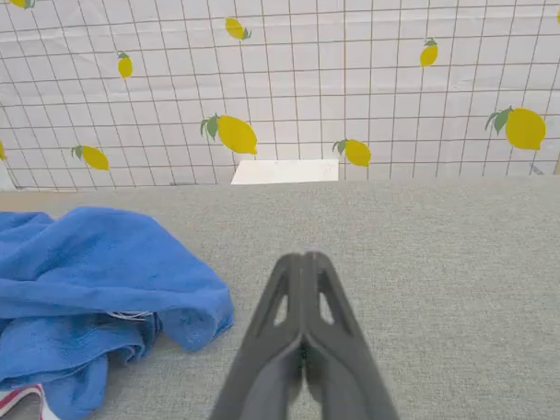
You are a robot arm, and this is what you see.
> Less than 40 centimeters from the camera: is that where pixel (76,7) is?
no
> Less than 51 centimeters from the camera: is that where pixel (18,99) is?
no
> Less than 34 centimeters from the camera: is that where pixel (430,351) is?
yes
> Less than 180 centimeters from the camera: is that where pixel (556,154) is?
yes
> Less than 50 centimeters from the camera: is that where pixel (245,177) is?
no
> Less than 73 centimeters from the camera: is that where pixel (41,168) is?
no
